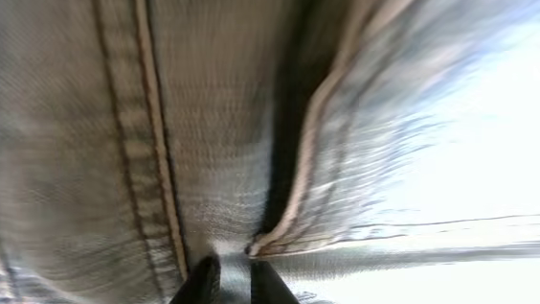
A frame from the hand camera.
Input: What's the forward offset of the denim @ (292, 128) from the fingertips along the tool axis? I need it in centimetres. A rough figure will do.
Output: 1 centimetre
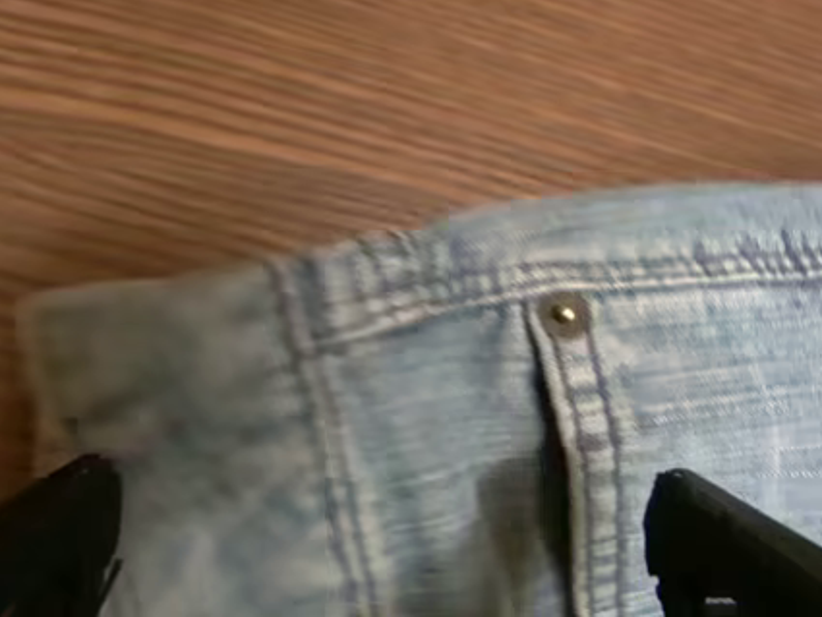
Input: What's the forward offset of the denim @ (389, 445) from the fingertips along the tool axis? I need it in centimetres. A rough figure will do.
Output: 2 centimetres
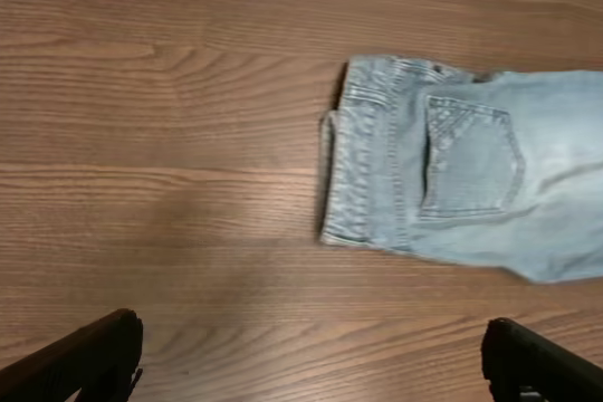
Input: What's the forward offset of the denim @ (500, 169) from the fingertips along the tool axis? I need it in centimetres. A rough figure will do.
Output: 31 centimetres
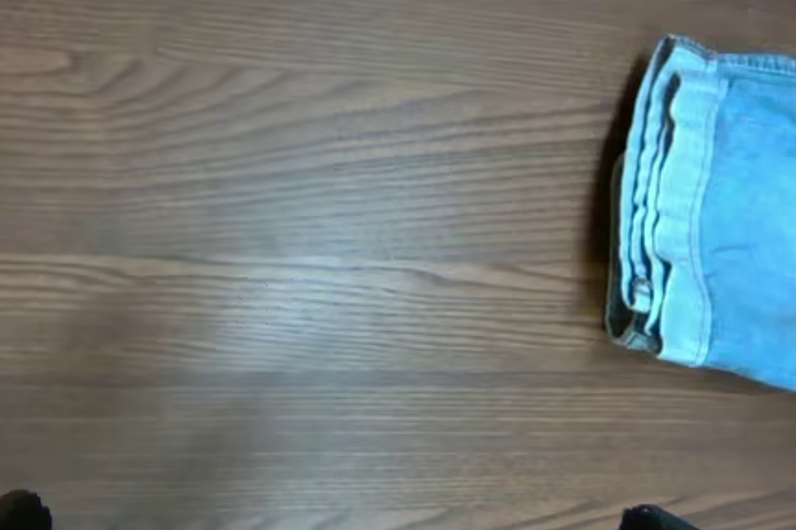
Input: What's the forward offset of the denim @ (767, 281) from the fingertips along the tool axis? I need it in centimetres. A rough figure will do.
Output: 31 centimetres
